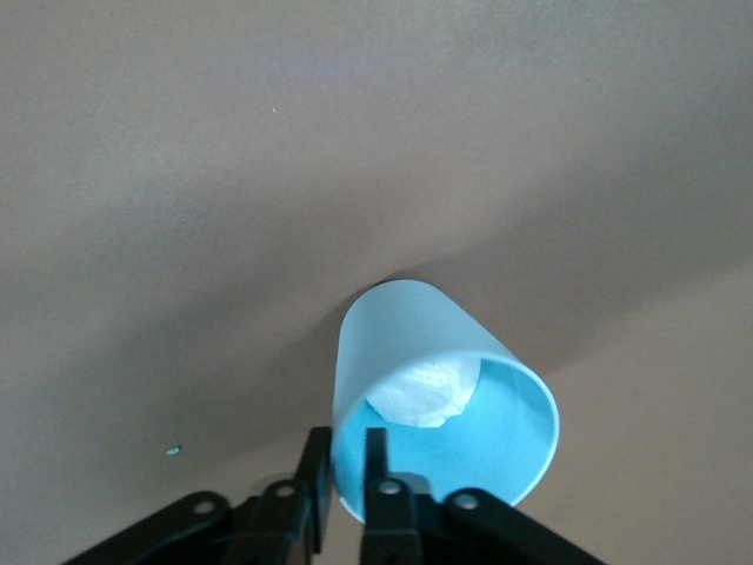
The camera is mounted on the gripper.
How far to the left or right of where the gripper is pointing is the paler blue cup?
2.1 inches right, roughly.
